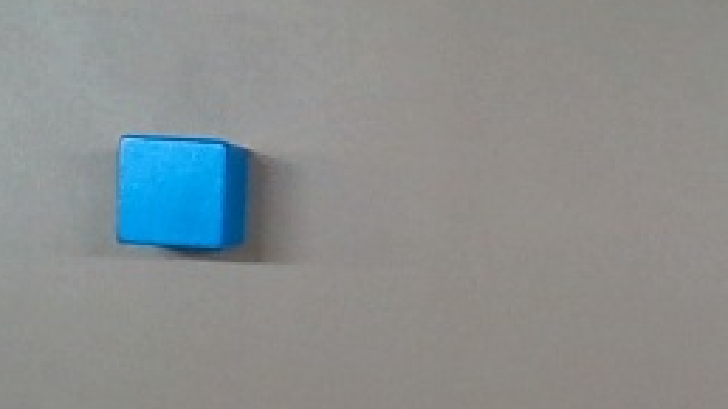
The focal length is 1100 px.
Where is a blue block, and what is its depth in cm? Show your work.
Position in the image: (182, 190)
Opposite edges: (180, 249), (185, 139)
Apparent size = √((185 − 180)² + (249 − 139)²) = 110 px
Real size ≈ 4.9 cm
Depth = focal length × real size ÷ apparent size = 1100 × 4.9 ÷ 110 = 49.0 cm
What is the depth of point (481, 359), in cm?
54.5
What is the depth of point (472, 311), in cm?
54.3
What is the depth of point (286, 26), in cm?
53.1
